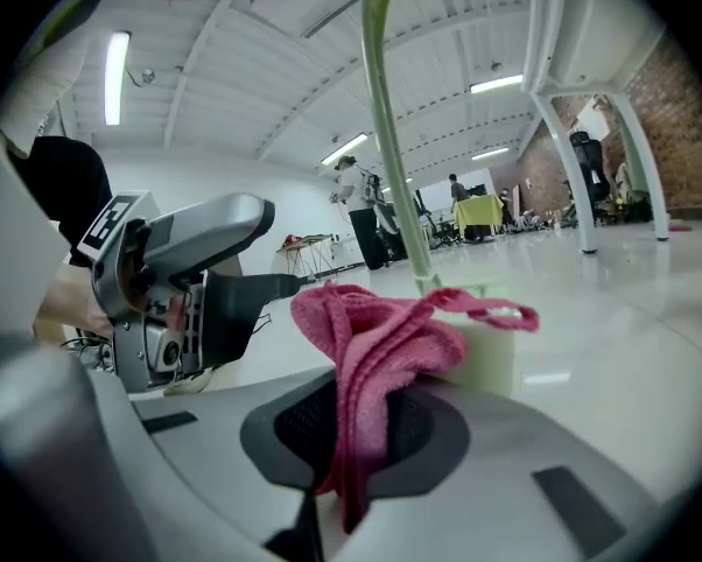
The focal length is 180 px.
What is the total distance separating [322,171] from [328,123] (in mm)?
1579

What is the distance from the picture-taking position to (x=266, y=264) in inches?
120.77

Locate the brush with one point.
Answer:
[483,342]

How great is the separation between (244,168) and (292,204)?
123.7 cm

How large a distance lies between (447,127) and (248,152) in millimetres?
4444

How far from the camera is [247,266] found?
2.794m

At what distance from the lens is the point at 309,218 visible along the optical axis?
3.959 m

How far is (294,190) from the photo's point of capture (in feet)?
12.097

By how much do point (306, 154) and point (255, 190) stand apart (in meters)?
1.479

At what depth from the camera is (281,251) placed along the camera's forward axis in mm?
3246

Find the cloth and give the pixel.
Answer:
(376, 342)

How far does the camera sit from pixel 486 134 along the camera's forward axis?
3094 mm

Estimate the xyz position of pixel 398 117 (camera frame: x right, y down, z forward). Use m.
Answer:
(0.930, -3.330, 2.723)

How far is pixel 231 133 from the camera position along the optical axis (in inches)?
85.76

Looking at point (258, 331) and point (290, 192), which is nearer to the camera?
point (258, 331)

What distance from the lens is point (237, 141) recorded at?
242.7 cm

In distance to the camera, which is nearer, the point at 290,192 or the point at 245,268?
the point at 245,268

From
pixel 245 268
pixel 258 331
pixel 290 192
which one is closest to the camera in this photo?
pixel 258 331

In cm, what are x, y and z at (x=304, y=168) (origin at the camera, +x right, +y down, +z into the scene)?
(-118.9, -285.8, 397.0)
